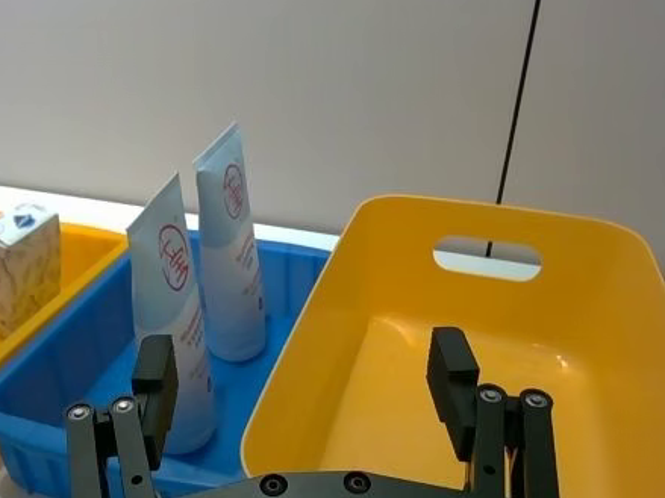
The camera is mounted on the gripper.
Which has the lower depth value, pixel (412, 420) or pixel (111, 168)? -> pixel (412, 420)
Find the distance between pixel (106, 191) and the camera. -> about 67.8 cm
Please tell me the depth of pixel (606, 209) as seen from the camera. -> about 56.0 cm
When you look at this photo, can you tell me which of the two, pixel (99, 282) or pixel (455, 118), is positioned farther away from the camera that took it? -> pixel (455, 118)
How far into the scene is pixel (464, 233), counting from the camera? -> about 44.5 cm
